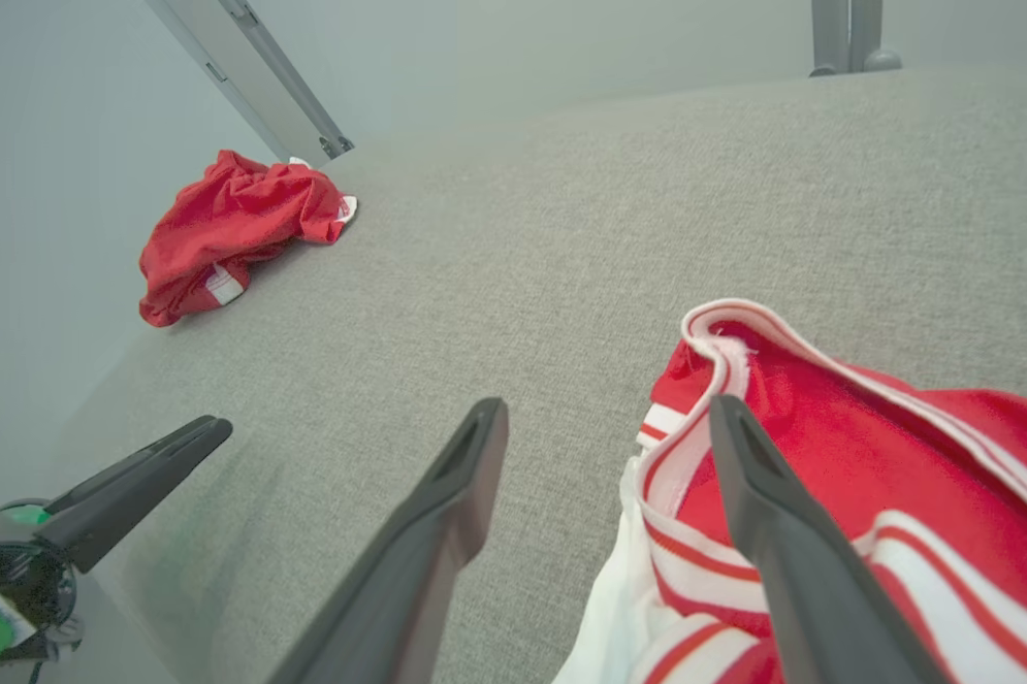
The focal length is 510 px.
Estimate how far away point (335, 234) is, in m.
0.408
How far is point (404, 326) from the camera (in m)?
0.301
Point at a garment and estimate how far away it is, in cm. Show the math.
Pixel: (256, 204)
Edge pixels: (143, 273), (318, 172)
Span in pixels = sqrt((318 - 143)^2 + (273 - 172)^2) = 202 px
Physical span: about 15.2 cm
Depth = focal length * physical span / span in pixels = 510 * 15.2 / 202 = 38.4 cm
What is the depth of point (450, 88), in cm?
81.6
